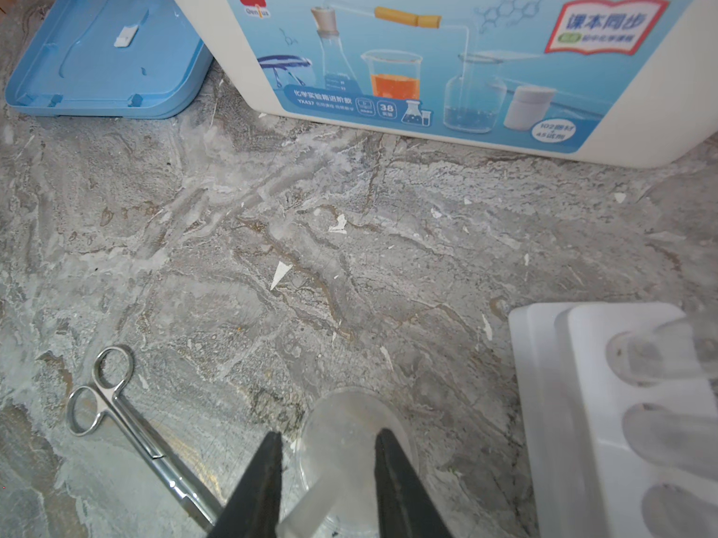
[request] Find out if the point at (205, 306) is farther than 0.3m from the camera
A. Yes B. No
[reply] B. No
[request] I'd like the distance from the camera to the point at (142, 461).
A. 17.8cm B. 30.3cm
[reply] A. 17.8cm
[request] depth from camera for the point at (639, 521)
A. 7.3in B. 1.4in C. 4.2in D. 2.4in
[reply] C. 4.2in
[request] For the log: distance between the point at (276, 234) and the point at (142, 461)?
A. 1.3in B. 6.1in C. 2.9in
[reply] B. 6.1in
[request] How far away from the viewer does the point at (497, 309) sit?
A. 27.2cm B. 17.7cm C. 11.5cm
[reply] B. 17.7cm
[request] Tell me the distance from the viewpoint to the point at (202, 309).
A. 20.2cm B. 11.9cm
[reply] A. 20.2cm
